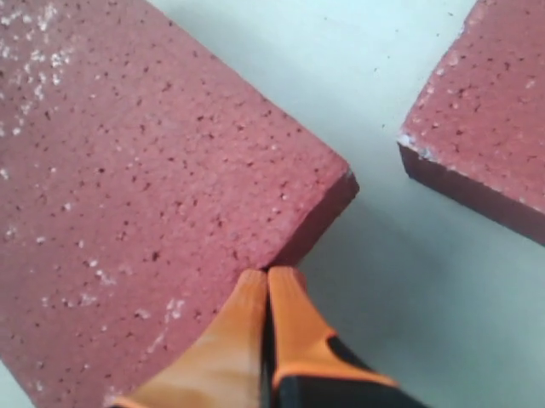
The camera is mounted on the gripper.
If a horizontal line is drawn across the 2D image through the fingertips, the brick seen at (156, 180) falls above it.
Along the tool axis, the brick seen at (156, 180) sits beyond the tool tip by 1.1 inches.
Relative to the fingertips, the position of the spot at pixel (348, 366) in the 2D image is lower.
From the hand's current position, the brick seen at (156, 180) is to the left.
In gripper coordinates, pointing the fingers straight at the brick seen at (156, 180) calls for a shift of 1.4 inches to the left and 1.0 inches up.
